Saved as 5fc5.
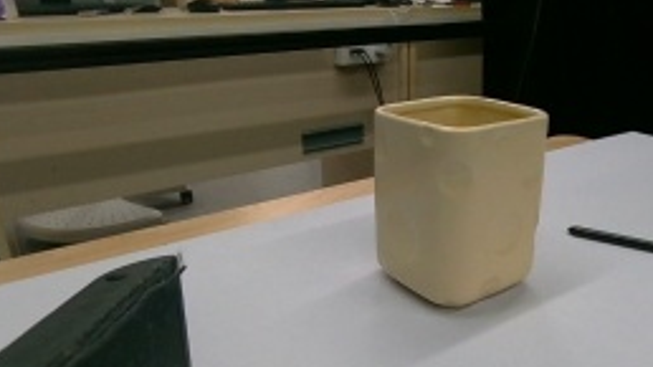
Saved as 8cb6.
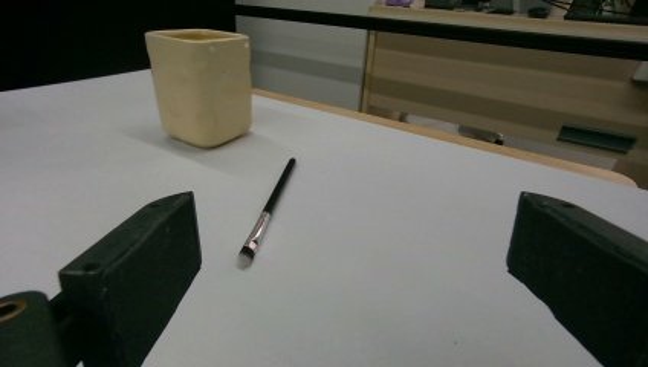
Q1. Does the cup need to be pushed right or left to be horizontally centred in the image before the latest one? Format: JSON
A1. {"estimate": "left"}

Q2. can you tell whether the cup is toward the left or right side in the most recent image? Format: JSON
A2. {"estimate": "left"}

